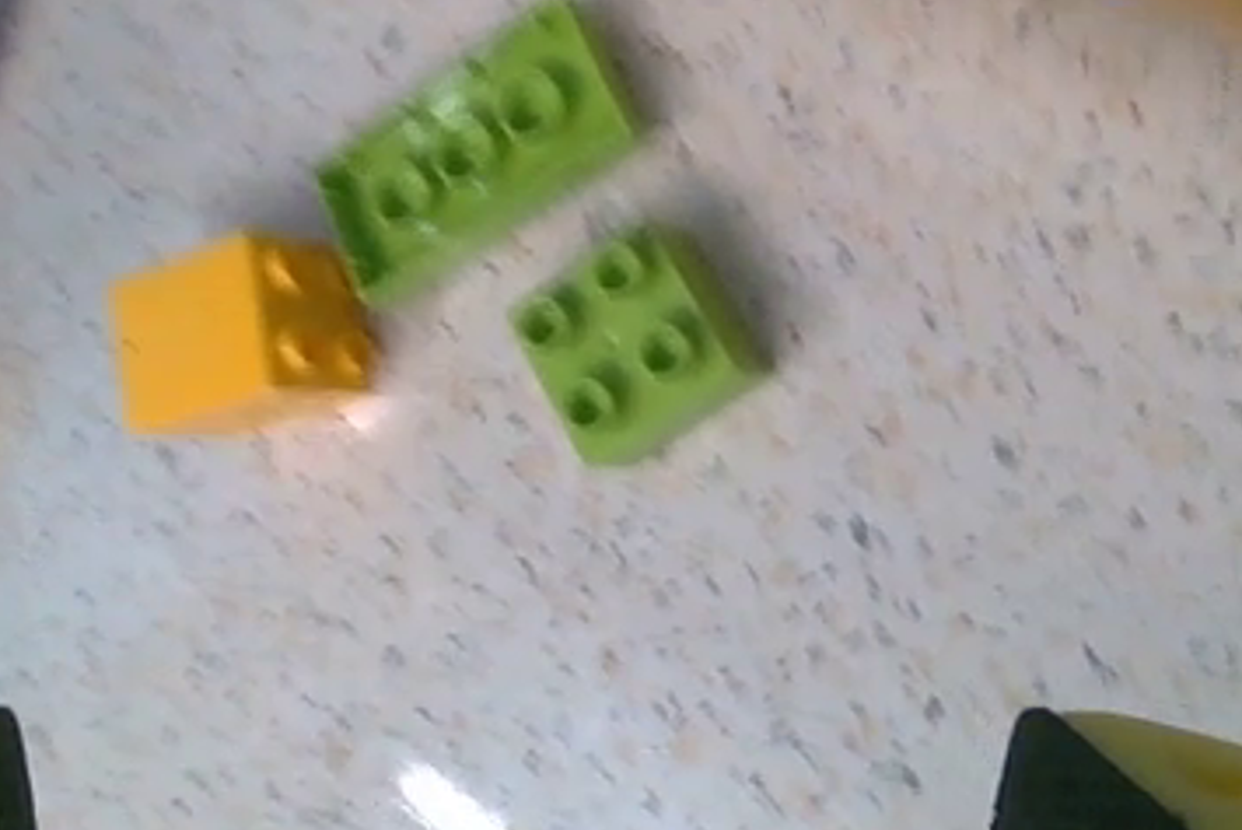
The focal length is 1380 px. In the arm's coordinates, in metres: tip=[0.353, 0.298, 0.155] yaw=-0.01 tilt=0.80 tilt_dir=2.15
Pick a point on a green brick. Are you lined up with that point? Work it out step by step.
Green brick: pixel (512, 127)
Spot straight below the gripper: (967, 629)
Offset right in the picture ~ -0.073 m
Offset up in the picture ~ 0.090 m
Picture right, in the arm's axes = (cos(yaw), sin(yaw)) = (cos(-0.01), sin(-0.01)) = (1.000, -0.010)
Picture up, in the arm's axes = (-sin(yaw), cos(yaw)) = (0.010, 1.000)
Move = offset right * picture right + offset up * picture up = -0.073 * (1.000, -0.010) + 0.090 * (0.010, 1.000) = (-0.072, 0.091) m
New position = tip + move = (0.353, 0.298) + (-0.072, 0.091) = (0.281, 0.389) m
Length of the move = sqrt((-0.072)**2 + 0.091**2) = 0.116 m
Lined up (within 0.02 m)? 0.116 >= 0.02, so no
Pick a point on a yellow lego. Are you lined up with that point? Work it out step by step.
Yellow lego: pixel (250, 330)
Spot straight below the gripper: (967, 629)
Offset right in the picture ~ -0.119 m
Offset up in the picture ~ 0.053 m
Picture right, in the arm's axes = (cos(yaw), sin(yaw)) = (cos(-0.01), sin(-0.01)) = (1.000, -0.010)
Picture up, in the arm's axes = (-sin(yaw), cos(yaw)) = (0.010, 1.000)
Move = offset right * picture right + offset up * picture up = -0.119 * (1.000, -0.010) + 0.053 * (0.010, 1.000) = (-0.118, 0.054) m
New position = tip + move = (0.353, 0.298) + (-0.118, 0.054) = (0.235, 0.352) m
Length of the move = sqrt((-0.118)**2 + 0.054**2) = 0.130 m
Lined up (within 0.02 m)? 0.130 >= 0.02, so no
